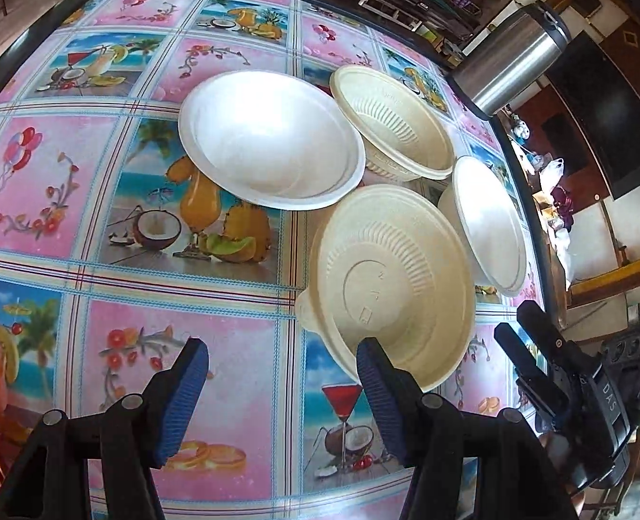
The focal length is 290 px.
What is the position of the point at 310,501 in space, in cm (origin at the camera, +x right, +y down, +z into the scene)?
(0.0, 17.0, 15.7)

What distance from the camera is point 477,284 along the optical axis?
0.259 m

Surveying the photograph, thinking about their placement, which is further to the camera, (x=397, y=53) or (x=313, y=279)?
(x=397, y=53)

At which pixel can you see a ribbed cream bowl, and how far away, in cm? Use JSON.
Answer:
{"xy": [397, 121], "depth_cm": 30.4}

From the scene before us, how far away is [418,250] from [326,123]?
0.422ft

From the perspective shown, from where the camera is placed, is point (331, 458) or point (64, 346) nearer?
point (64, 346)

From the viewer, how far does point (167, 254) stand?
171mm

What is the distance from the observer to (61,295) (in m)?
0.131

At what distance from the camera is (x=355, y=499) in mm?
170

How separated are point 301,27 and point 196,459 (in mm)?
499

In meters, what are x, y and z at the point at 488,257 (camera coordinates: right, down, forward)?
(0.203, -0.004, 0.311)

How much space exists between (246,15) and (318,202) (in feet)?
1.117

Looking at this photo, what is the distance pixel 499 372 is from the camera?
11.25 inches

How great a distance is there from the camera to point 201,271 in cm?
17.8

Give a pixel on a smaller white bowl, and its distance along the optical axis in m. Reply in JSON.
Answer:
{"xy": [490, 226], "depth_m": 0.314}

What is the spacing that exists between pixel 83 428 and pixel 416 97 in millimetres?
375

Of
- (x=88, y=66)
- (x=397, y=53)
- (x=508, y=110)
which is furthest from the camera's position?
(x=508, y=110)

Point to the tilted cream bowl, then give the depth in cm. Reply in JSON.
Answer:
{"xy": [392, 283], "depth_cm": 24.0}

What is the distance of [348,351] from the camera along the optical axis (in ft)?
0.515

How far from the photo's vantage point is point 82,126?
0.535ft

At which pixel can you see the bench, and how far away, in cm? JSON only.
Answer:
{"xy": [34, 221], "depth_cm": 13.0}
